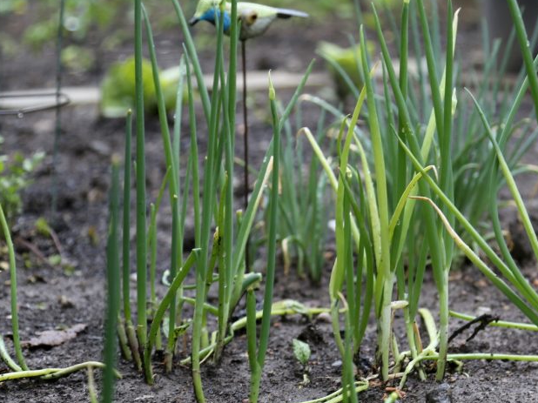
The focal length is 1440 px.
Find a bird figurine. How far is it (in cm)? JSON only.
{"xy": [247, 30], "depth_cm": 127.0}
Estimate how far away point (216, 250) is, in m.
1.147
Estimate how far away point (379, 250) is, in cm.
114.1
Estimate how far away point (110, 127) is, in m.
2.185
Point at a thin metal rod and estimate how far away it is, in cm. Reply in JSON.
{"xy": [245, 129], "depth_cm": 128.3}
